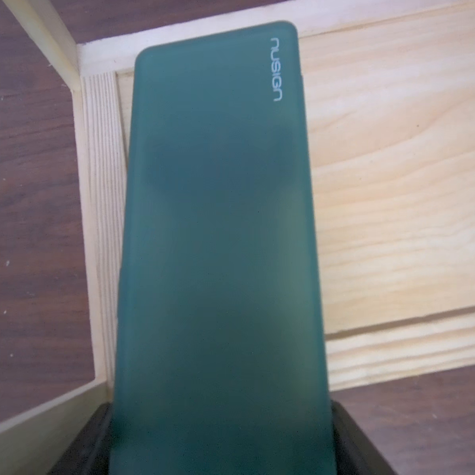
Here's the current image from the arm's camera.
Q: lateral offset of the teal case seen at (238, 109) from the end effector's fingertips.
=> Right 0.4 centimeters.
How far ahead of the fingertips, along the gripper's axis, is the teal case?
A) 5.3 centimeters
B) 2.5 centimeters
=> A
